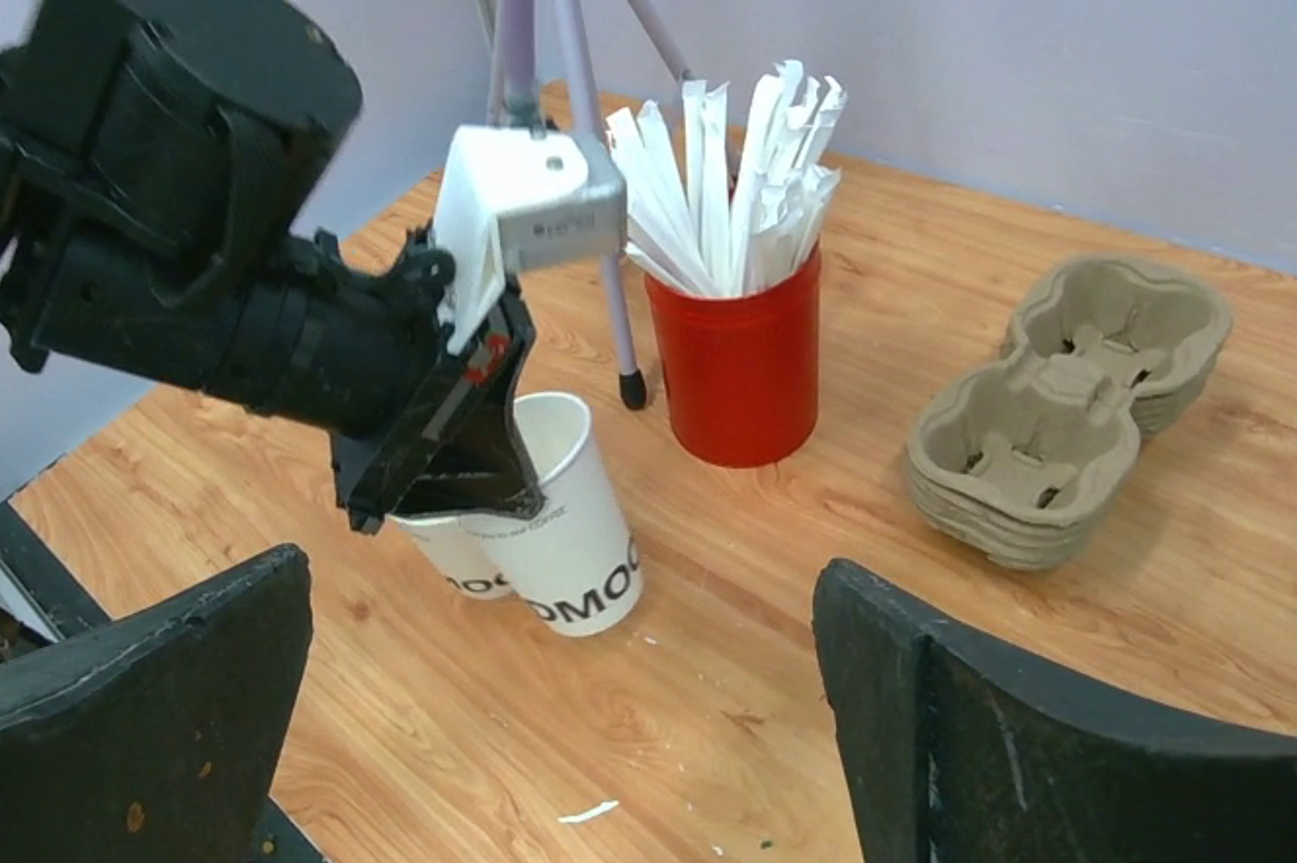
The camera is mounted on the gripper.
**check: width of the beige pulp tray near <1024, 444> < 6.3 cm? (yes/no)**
No.

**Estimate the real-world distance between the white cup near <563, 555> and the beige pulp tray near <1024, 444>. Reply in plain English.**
About 29.1 cm apart.

